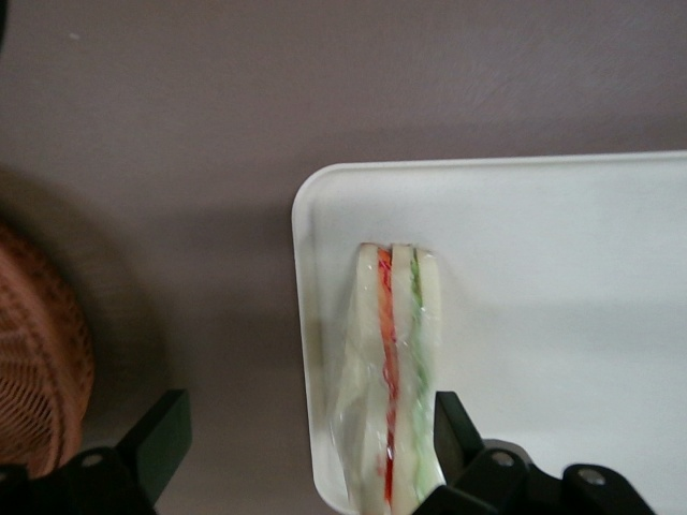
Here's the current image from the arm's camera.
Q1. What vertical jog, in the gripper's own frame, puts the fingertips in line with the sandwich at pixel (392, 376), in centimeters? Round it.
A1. The gripper should go 3 centimeters down.

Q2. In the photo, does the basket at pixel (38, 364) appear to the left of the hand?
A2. Yes.

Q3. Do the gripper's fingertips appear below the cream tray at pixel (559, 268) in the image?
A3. Yes.

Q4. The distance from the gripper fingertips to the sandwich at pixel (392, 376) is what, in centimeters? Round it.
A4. About 10 centimeters straight-line.

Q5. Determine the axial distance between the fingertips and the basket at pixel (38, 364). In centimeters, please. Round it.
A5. Roughly 10 centimeters ahead of the tips.

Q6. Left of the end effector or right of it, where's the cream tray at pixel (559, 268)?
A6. Right for the cream tray at pixel (559, 268).

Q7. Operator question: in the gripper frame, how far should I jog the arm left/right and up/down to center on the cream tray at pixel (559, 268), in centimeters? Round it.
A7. Go 15 centimeters right and 3 centimeters up.

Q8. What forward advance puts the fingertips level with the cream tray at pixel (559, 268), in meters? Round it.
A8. 0.10 meters along the approach axis.

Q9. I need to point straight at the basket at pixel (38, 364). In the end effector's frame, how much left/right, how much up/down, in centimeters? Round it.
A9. It's 18 centimeters left and 3 centimeters down.

